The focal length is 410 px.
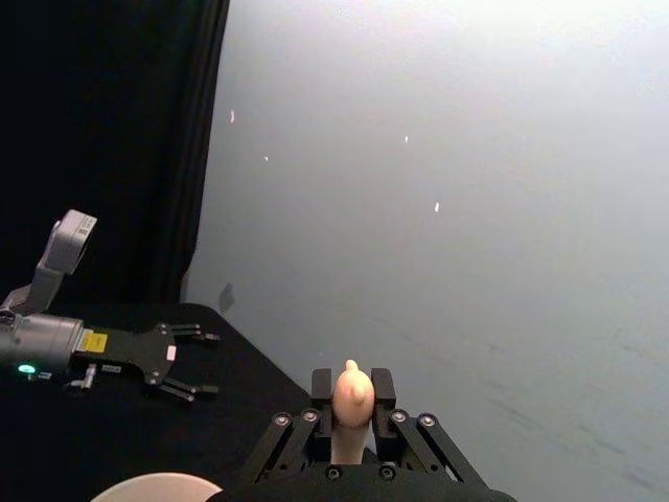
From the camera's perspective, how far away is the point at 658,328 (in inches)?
14.39

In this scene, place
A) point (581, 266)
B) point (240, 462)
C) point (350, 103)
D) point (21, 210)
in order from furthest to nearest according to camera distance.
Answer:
1. point (21, 210)
2. point (350, 103)
3. point (240, 462)
4. point (581, 266)

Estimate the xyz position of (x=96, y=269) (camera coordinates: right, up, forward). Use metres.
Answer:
(-0.563, -0.043, 0.976)

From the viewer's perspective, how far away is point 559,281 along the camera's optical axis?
0.43 metres

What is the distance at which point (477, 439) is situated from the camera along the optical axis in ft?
1.59

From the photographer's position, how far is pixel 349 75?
0.68m

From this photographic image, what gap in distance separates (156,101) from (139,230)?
1.025ft

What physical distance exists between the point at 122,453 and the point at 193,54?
2.884 ft

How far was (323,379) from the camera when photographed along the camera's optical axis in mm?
162

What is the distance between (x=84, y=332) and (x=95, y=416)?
0.539 feet

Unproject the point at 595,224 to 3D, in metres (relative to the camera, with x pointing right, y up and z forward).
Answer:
(0.261, 0.027, 0.406)

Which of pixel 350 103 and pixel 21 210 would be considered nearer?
pixel 350 103

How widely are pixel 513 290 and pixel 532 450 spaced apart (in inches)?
6.78

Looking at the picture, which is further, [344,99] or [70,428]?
[344,99]

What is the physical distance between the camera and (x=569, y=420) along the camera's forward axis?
414 mm

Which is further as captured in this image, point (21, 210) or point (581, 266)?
point (21, 210)

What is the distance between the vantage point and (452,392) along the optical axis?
20.18 inches

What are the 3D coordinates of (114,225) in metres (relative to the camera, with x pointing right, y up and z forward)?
(-0.520, 0.062, 0.977)

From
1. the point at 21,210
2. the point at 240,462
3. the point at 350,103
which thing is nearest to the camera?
the point at 240,462

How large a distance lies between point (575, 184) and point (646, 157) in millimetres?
62

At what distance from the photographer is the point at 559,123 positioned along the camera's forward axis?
433 mm

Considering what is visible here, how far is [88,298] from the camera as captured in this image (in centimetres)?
98.2

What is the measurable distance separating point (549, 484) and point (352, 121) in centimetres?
54.9
